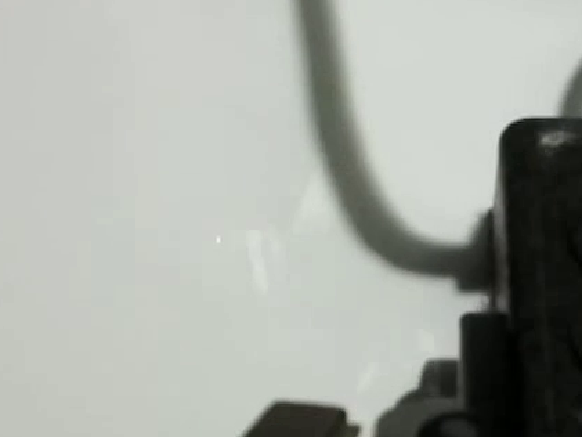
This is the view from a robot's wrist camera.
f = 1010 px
**Tell me if the point at (498, 371) is beyond 7in from the camera. Answer yes or no.**
no

**Tell me if the point at (541, 273) is beyond 3in from the camera. Answer yes or no.**
yes

**Tell me if the point at (313, 421) is beyond 2.3in from the camera. Answer yes or no.**
yes

**Tell me if the point at (566, 134) is beyond 3.7in from the camera. Answer yes or no.**
yes

**Tell me if the point at (548, 376) is beyond 8in from the camera. Answer yes or no.**
no

